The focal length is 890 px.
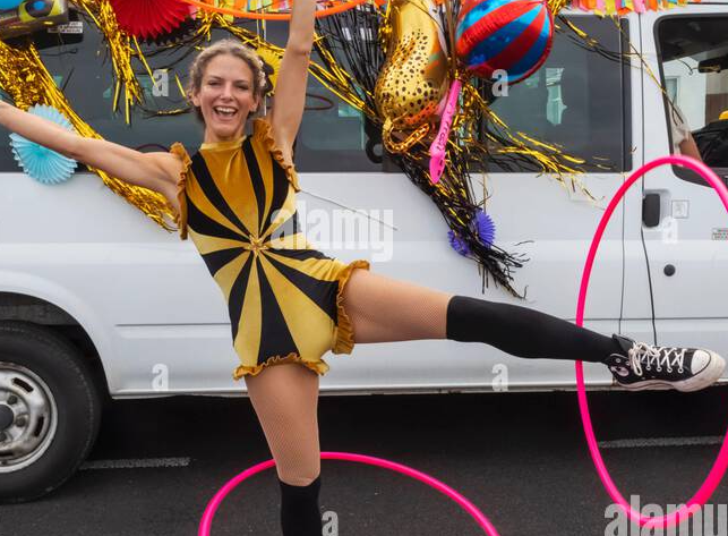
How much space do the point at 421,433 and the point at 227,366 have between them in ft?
5.09

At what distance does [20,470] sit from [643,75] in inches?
149

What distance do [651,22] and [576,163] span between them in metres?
0.82

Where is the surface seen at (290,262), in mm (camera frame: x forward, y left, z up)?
(2879, 239, 18)

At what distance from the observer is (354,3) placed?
146 inches

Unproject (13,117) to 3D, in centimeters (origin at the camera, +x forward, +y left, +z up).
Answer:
(285, 113, 49)

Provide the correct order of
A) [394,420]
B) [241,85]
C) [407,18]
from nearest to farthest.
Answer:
1. [241,85]
2. [407,18]
3. [394,420]

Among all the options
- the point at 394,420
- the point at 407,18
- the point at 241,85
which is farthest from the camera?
the point at 394,420

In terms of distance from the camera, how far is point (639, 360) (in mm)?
2879

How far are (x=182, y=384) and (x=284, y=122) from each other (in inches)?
83.2

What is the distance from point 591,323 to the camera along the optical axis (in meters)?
4.77

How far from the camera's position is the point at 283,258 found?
288 cm

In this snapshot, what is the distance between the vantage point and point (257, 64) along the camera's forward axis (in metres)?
2.84

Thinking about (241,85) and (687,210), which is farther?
(687,210)

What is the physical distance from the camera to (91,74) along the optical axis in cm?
434

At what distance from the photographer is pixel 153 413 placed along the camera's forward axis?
612 cm

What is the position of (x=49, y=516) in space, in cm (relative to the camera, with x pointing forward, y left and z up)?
(431, 155, -122)

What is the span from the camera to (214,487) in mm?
4664

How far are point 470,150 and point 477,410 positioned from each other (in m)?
2.18

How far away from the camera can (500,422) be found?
578cm

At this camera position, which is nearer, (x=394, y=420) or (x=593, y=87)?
(x=593, y=87)

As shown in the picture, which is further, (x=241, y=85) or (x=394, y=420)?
(x=394, y=420)

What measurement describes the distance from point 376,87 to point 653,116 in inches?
58.3
